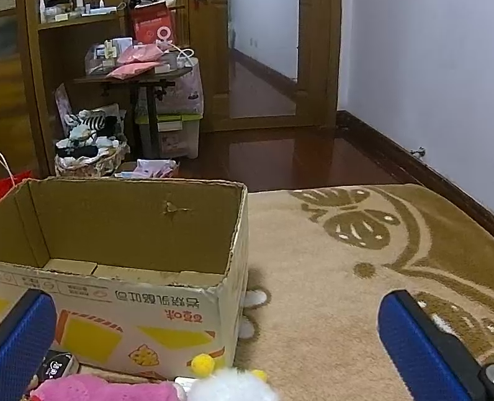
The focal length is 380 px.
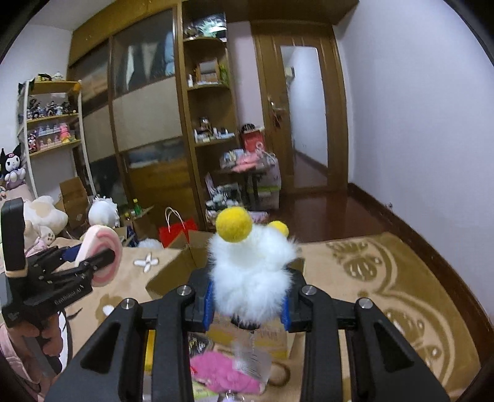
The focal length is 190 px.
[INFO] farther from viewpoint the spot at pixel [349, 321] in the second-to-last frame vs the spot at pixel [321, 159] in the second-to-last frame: spot at pixel [321, 159] in the second-to-last frame
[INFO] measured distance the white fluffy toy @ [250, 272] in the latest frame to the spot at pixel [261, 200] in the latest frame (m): 1.547
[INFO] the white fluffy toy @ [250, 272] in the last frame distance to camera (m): 0.086
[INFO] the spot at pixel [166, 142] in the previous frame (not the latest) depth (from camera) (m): 1.627
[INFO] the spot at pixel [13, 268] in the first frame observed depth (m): 0.235
